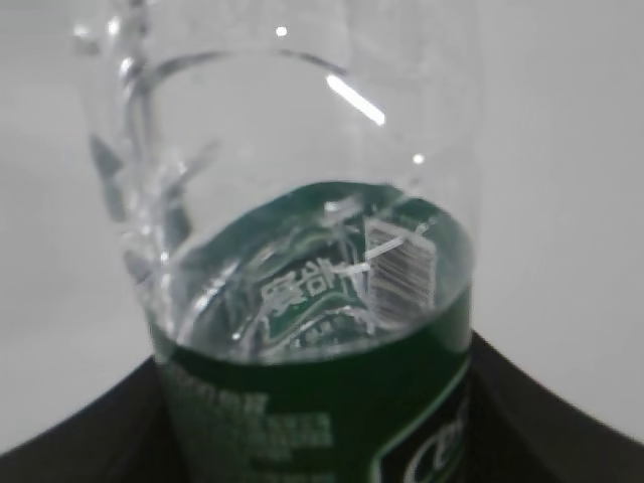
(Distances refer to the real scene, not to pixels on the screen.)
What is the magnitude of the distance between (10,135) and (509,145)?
1.022ft

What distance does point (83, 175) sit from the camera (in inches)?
11.87

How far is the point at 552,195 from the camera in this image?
35.1 cm

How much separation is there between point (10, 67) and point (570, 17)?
1.167ft

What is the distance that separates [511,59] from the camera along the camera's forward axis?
356 mm

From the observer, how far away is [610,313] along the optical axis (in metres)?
0.344

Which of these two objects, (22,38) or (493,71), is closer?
(22,38)

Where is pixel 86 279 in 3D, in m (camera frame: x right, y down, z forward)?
(-0.149, 0.035, 0.311)

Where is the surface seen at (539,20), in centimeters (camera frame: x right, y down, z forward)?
(15.4, -14.5, 35.6)

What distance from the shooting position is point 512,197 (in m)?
0.355

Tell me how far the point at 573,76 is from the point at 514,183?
84 mm

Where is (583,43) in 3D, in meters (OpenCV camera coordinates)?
(0.182, -0.126, 0.349)

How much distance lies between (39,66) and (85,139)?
4.6cm

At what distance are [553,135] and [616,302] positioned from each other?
12.3 centimetres

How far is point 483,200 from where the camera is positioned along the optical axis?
1.169 feet

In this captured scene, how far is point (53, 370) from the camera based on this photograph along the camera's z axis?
0.297m

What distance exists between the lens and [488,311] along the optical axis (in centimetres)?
36.0

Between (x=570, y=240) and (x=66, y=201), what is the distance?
13.00 inches

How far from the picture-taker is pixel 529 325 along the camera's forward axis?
0.355 metres
